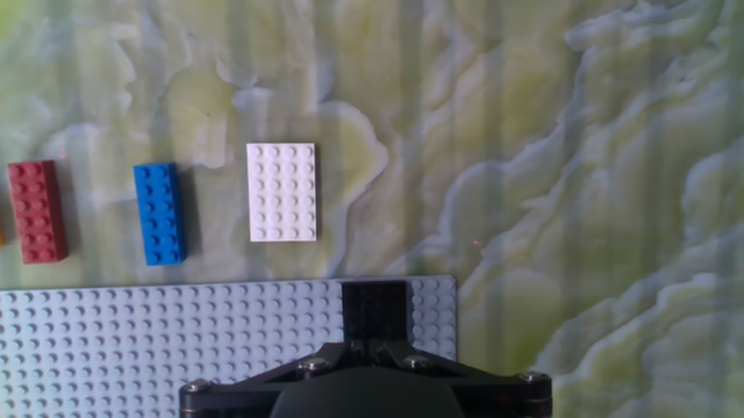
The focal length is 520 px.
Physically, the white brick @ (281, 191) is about 5 cm in length.
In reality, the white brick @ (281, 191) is 3 cm wide.
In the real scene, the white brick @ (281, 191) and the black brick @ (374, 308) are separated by 7 cm, point to point.
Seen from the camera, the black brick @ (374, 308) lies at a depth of 26 cm.
